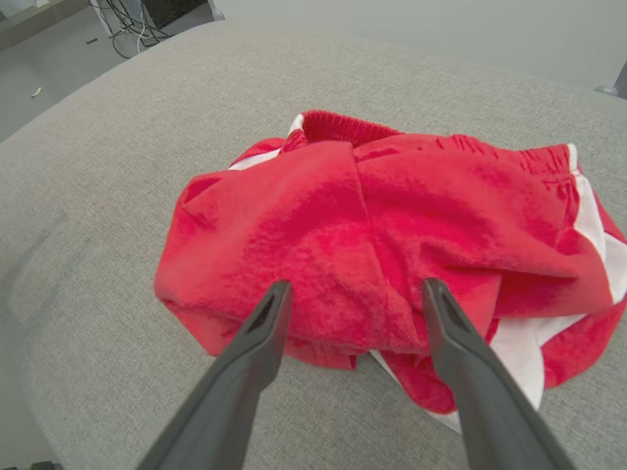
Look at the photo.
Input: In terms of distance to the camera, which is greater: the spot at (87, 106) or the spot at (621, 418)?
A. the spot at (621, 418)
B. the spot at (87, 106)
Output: B
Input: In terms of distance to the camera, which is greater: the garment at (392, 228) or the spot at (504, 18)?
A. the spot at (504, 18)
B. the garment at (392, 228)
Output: A
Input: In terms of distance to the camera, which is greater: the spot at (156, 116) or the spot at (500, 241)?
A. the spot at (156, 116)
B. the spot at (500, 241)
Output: A
